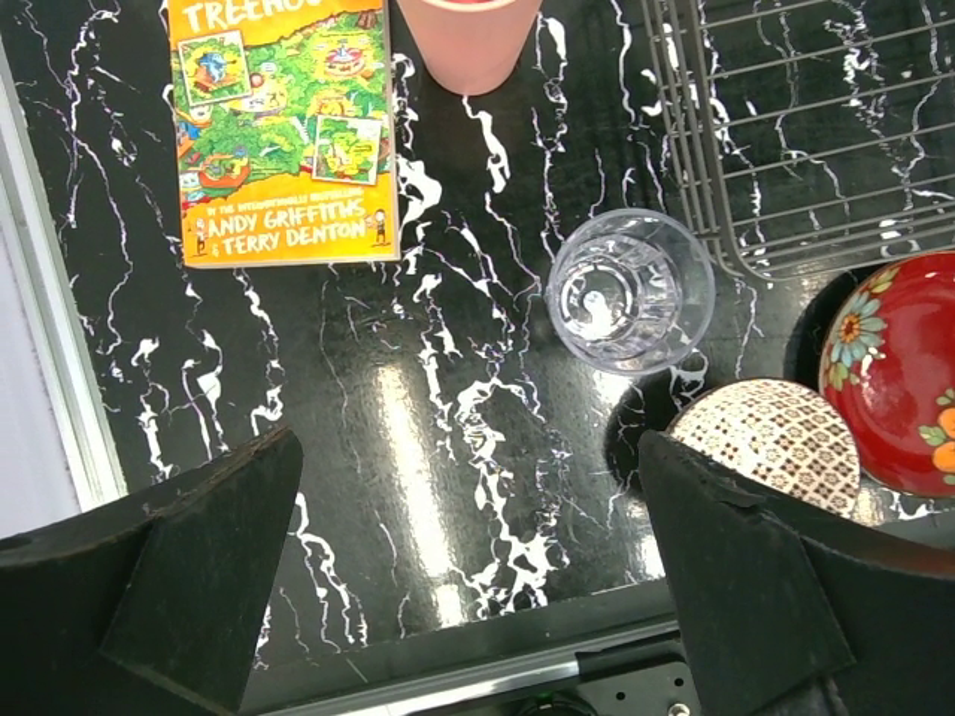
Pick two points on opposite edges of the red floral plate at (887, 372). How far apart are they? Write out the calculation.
Real span ≈ 13.9 cm
Opposite edges: (887, 267), (887, 485)
Span in the image = 485 − 267 = 218 px
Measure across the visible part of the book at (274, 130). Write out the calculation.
Real span ≈ 13.1 cm
Opposite edges: (177, 135), (391, 124)
Span in the image = √((391 − 177)² + (135 − 124)²) = 214 px
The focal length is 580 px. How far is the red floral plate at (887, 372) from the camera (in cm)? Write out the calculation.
Depth = focal length × real span ÷ span in the image = 580 × 13.9 ÷ 218 = 37.0 cm
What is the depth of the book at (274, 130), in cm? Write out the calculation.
Depth = focal length × real span ÷ span in the image = 580 × 13.1 ÷ 214 = 35.5 cm
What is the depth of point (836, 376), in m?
0.37
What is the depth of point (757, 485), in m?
0.11
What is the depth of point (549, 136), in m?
0.37
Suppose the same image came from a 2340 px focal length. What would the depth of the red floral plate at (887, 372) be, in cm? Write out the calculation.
Depth = focal length × real span ÷ span in the image = 2340 × 13.9 ÷ 218 = 149.2 cm
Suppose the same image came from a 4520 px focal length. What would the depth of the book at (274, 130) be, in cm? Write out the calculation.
Depth = focal length × real span ÷ span in the image = 4520 × 13.1 ÷ 214 = 276.7 cm
